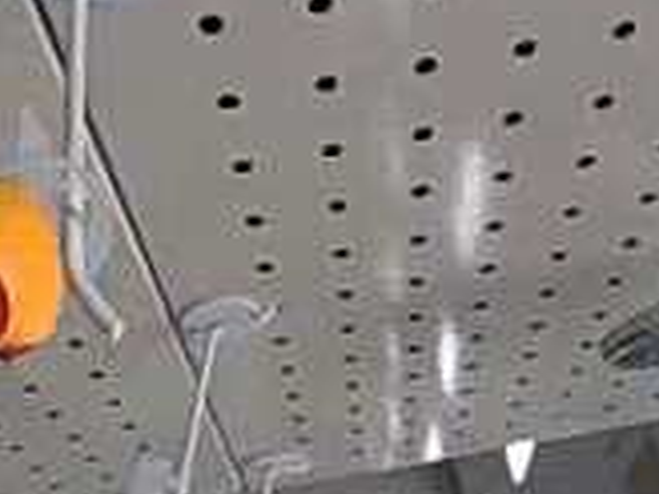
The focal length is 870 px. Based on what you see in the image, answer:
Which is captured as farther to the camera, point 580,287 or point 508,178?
point 580,287

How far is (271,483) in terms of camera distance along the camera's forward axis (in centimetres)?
49.0

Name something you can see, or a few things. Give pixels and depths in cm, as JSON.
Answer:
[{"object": "white angled hook", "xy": [78, 122], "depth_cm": 17.5}]

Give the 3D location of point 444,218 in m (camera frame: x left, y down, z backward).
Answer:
(-0.041, -0.010, -0.322)

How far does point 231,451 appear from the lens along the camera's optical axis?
46.7 cm

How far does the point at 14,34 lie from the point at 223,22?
5.4 centimetres

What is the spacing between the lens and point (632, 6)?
9.96 inches

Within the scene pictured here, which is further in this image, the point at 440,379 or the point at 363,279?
the point at 440,379

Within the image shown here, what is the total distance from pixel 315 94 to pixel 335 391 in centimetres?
20.3

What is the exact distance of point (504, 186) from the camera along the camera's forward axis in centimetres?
31.2

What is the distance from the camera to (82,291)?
0.511ft

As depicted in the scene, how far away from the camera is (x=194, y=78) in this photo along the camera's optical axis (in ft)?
0.80

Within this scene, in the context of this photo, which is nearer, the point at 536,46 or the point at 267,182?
the point at 536,46

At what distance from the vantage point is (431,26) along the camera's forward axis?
0.24 metres

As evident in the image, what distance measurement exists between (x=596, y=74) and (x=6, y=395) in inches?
10.64

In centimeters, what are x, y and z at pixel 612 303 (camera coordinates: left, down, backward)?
(-12.6, 2.6, -39.9)

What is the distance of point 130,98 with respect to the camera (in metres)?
0.25

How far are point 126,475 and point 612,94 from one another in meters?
0.32
